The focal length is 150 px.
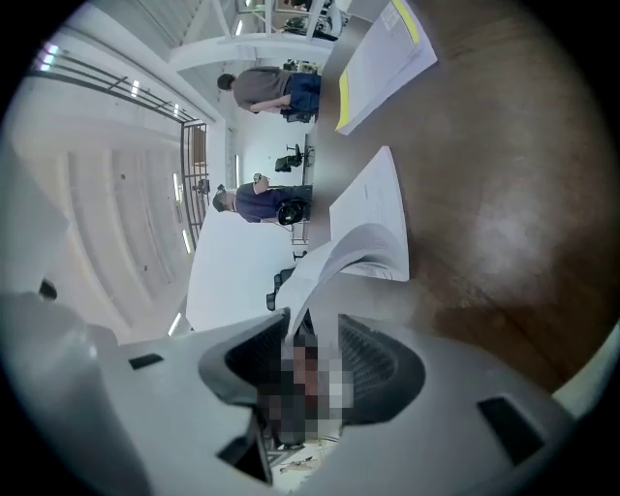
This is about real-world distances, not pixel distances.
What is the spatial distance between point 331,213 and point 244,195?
3.791ft

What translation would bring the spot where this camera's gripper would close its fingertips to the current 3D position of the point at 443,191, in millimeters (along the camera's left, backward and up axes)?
(-142, -6, 109)

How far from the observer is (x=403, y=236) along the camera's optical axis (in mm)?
165

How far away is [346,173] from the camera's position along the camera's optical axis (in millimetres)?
331

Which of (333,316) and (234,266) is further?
(234,266)

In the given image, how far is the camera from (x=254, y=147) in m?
3.93

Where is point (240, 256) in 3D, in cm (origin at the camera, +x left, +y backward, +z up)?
(139.9, -280.4, -19.3)

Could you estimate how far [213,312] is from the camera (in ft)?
9.75

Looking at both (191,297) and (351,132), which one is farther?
(191,297)

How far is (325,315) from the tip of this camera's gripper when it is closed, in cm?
44.4

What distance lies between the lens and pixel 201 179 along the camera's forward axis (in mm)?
3425

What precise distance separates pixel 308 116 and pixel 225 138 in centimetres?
244.8

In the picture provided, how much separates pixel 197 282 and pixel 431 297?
3796 mm

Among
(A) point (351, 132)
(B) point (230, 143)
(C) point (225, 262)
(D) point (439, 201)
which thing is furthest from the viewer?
(B) point (230, 143)

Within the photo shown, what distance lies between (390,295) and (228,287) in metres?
3.39

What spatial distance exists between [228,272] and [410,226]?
10.776ft

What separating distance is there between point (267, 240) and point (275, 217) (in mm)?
1504

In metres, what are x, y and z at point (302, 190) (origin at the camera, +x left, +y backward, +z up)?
(0.072, -1.400, 0.559)

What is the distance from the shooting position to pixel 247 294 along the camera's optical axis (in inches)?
117.83

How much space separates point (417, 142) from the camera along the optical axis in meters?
0.13

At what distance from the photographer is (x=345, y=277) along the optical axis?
13.84 inches

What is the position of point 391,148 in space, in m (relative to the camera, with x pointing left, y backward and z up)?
(-0.121, -0.177, 0.145)

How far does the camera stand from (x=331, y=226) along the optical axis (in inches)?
16.81

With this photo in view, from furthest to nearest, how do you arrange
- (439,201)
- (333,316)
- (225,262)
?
(225,262), (333,316), (439,201)

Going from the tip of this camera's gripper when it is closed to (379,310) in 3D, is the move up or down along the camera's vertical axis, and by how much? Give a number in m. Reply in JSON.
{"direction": "down", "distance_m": 0.050}

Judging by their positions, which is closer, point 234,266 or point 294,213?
point 294,213

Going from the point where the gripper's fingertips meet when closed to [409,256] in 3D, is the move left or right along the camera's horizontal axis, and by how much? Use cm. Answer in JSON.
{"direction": "right", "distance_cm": 13.0}
